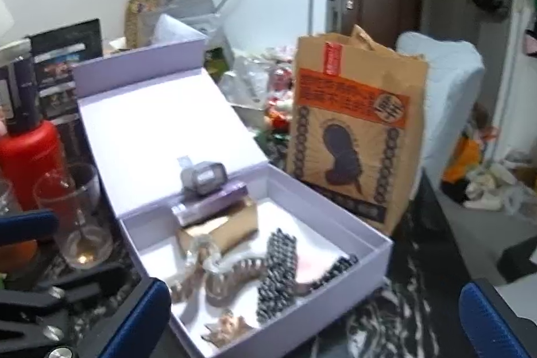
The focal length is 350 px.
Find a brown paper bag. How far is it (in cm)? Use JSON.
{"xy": [359, 93], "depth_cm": 38.4}
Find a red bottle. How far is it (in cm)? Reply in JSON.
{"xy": [27, 155], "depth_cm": 33.4}
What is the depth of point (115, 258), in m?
0.39
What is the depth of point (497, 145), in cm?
194.7
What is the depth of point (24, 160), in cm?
33.2
